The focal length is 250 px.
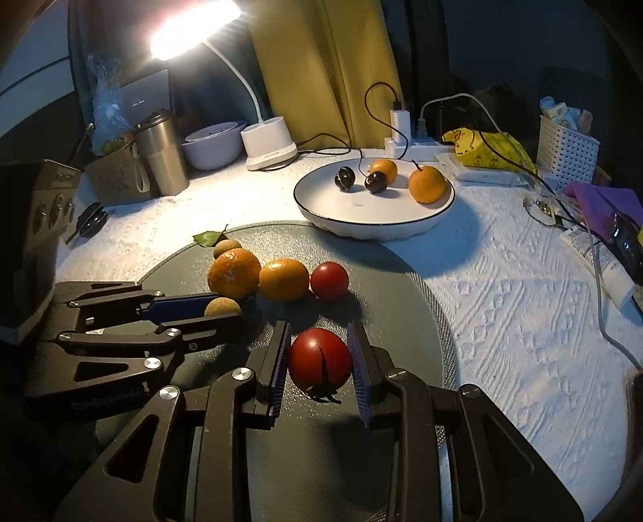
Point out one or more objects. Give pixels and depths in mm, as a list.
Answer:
- desk (523, 313): 139 mm
- tomato (320, 358): 95 mm

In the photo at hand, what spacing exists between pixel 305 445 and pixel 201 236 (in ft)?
0.83

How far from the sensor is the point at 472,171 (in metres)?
0.28

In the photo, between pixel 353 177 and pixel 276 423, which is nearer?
pixel 276 423

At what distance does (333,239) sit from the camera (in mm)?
237

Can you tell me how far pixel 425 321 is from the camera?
15.4 cm

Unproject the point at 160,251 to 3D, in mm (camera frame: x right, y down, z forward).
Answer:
(-204, -15, 274)

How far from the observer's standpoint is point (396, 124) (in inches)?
13.95

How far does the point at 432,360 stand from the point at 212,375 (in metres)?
0.14

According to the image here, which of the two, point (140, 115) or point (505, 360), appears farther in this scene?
point (140, 115)

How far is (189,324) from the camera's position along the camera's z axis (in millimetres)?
116

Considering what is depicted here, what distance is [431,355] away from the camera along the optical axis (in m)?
0.14

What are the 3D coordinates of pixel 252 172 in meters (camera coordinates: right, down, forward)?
(-0.120, -0.166, 0.423)

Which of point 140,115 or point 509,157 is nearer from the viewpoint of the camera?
point 509,157

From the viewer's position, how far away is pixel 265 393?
7.1cm

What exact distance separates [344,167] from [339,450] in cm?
28.8

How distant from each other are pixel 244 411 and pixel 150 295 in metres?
0.11

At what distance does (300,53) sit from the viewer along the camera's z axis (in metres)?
0.31
